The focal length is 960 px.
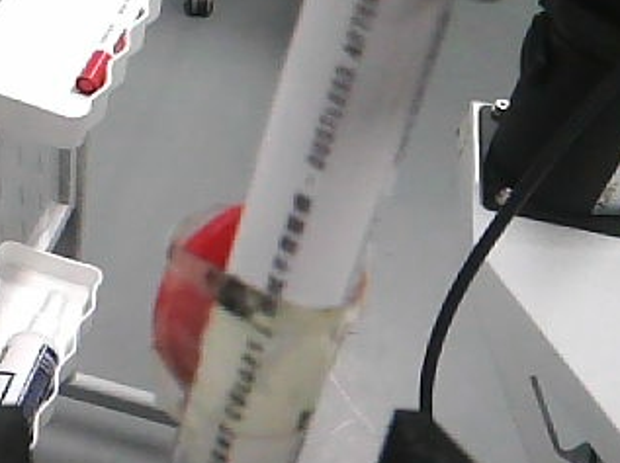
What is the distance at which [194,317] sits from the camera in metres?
0.115

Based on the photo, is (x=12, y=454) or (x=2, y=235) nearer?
(x=12, y=454)

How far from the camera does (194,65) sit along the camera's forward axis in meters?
1.772

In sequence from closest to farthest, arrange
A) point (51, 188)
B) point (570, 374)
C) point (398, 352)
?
point (570, 374) → point (51, 188) → point (398, 352)

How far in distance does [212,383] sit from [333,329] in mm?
16

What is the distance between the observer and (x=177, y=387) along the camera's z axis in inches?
5.43

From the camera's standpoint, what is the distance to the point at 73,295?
28.42 inches

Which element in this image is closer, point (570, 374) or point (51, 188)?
point (570, 374)

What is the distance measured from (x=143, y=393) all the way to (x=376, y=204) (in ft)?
3.501

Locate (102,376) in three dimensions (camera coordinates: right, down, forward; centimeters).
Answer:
(-27.2, 19.0, 125.1)

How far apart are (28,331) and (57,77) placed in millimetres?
203

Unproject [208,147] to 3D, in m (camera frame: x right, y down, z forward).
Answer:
(-0.172, -0.143, 1.621)

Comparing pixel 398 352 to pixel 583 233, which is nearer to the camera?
pixel 583 233

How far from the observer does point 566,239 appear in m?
0.470

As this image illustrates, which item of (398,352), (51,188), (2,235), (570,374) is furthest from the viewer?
(398,352)

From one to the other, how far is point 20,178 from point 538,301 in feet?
1.451

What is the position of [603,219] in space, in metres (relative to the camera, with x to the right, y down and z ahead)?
(0.138, -0.006, 0.476)

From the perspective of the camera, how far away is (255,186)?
0.356 feet

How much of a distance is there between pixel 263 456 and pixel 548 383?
1.234 ft

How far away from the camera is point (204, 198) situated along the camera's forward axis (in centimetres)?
153.3

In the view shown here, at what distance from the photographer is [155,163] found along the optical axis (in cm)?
156.3

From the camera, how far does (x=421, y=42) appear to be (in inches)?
3.92
